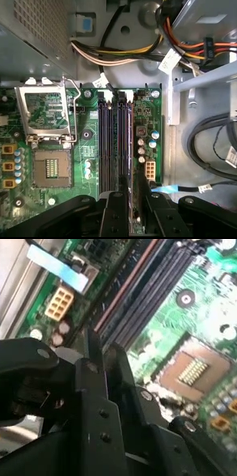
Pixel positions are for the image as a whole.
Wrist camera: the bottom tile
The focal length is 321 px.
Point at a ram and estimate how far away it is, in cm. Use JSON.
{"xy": [121, 291], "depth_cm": 16.4}
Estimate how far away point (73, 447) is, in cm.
8.1
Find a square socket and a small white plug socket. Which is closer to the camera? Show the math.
Square socket: pixel (195, 370), depth ~ 22.3 cm
Small white plug socket: pixel (59, 304), depth ~ 18.7 cm
Comparison: 18.7 < 22.3
Closer: small white plug socket
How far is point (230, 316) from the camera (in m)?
0.205
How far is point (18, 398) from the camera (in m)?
0.105
